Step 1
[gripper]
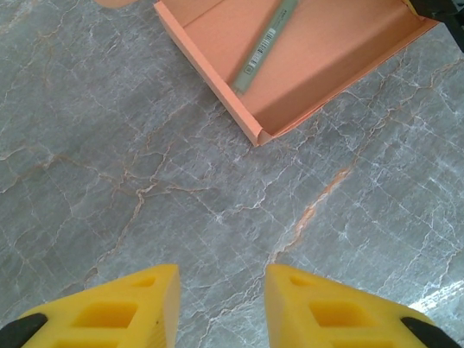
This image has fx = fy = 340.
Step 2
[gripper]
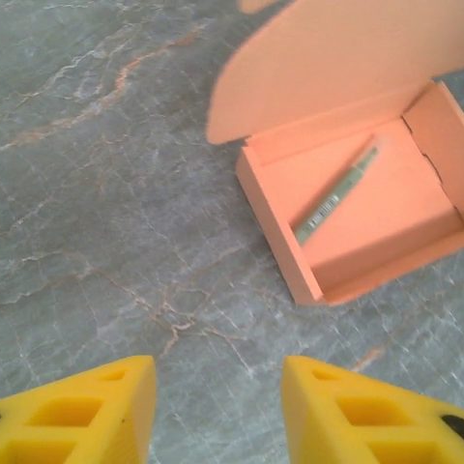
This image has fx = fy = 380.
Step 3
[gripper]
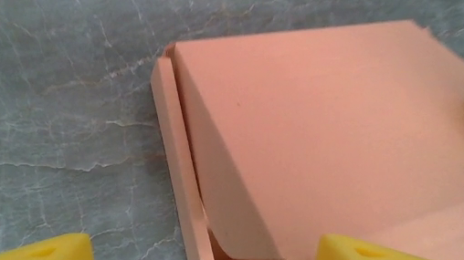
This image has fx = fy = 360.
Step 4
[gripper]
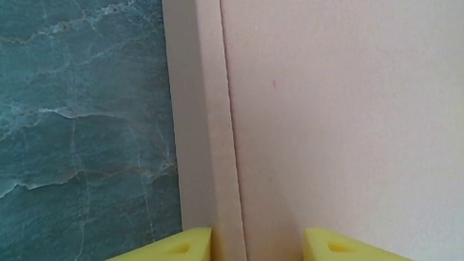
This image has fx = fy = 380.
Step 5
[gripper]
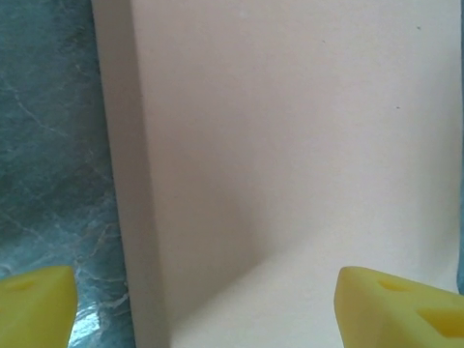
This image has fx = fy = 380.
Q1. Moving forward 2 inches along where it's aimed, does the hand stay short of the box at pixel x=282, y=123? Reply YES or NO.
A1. NO

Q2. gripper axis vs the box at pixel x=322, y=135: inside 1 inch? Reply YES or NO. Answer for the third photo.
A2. NO

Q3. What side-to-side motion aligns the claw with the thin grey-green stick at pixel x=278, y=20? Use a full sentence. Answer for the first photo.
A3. Centering the tool tip on the thin grey-green stick at pixel x=278, y=20 calls for a sideways translation of 1.5 inches right.

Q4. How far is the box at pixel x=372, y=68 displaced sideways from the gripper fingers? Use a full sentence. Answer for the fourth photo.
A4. For the fingers to line up with the box at pixel x=372, y=68, the hand should shift 1.3 inches right.

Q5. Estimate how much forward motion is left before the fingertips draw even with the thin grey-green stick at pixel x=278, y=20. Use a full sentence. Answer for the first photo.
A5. The remaining forward travel before the fingers are even with the thin grey-green stick at pixel x=278, y=20 is 7.4 inches.

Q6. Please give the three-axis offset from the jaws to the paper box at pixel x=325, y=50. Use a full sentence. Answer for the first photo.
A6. Relative to the jaws and in their own frame, the paper box at pixel x=325, y=50 is 2.8 inches right, 1.4 inches up and 6.8 inches forward.

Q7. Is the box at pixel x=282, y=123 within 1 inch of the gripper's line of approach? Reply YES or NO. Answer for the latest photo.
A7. NO

